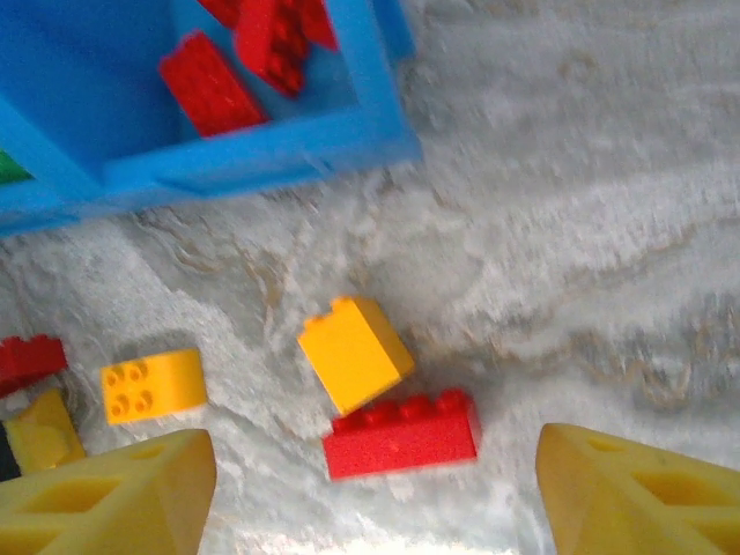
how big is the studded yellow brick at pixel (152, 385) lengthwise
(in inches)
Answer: 2.2
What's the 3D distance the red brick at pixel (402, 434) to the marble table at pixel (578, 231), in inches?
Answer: 4.5
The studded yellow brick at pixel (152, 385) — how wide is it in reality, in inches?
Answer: 1.3
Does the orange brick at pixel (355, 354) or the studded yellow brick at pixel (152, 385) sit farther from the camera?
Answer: studded yellow brick
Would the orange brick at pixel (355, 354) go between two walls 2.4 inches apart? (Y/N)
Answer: Y.
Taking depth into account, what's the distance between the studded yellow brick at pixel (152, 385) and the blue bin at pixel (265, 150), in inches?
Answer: 5.6
